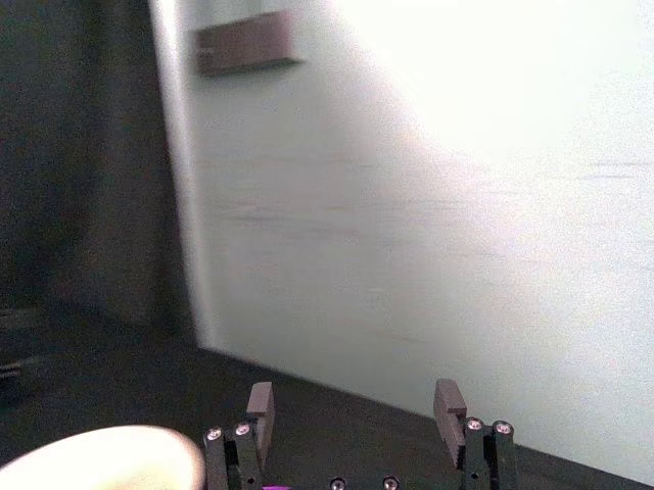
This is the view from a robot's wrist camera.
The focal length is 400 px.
ok so the spot at (484,382) and the white bowl @ (101,458), which one is further away from the camera in this shot
Answer:
spot at (484,382)
Tell me if the spot at (17,192) is nearer to the camera than 50 in.
Answer:
yes
Can you tell if the spot at (599,368) is closer to the camera than the spot at (310,154)?
Answer:
yes
Checking: how far is the spot at (81,311) from my camera right now? Use inches. Leave out the unit.
Answer:
29.5
What's the distance to the spot at (458,338) from the camera position? Use inches. Leave out the unit.
Answer:
27.7
is the spot at (288,30) further away than 20 in from cam
Answer:
yes
